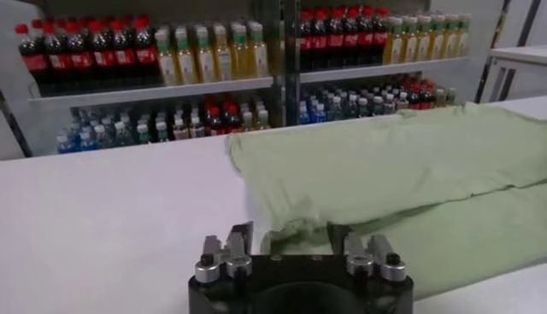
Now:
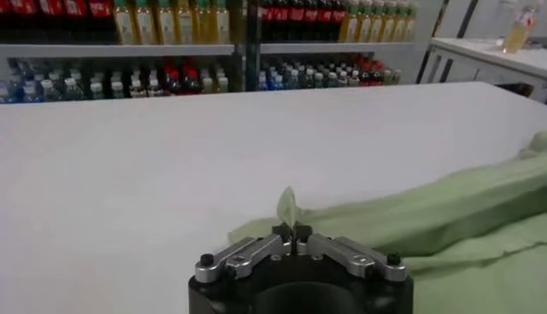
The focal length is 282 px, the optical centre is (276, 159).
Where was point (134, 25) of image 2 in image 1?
[176, 67]
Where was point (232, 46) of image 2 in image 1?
[270, 78]
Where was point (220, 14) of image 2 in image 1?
[258, 48]
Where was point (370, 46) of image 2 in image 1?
[418, 65]
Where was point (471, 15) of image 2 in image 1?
[534, 20]
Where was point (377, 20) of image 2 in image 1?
[424, 38]
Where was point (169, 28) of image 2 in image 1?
[209, 67]
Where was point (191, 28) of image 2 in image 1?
[229, 65]
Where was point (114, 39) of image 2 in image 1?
[159, 82]
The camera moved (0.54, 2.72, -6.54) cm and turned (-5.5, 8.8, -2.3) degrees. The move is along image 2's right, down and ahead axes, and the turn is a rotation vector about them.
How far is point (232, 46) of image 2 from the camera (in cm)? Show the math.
Same point in image 1: (270, 78)
Lens distortion: small
Corrected for the turn = (270, 78) rotated by (5.5, -8.8, 2.3) degrees = (229, 45)
Shift in x = 229 - 232 = -3 px, too small to triangulate
Depth: about 110.3 cm
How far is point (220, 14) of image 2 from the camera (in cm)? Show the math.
Same point in image 1: (258, 48)
Lens distortion: small
Corrected for the turn = (258, 48) rotated by (5.5, -8.8, 2.3) degrees = (217, 11)
Shift in x = 217 - 220 = -3 px, too small to triangulate
Depth: about 103.8 cm
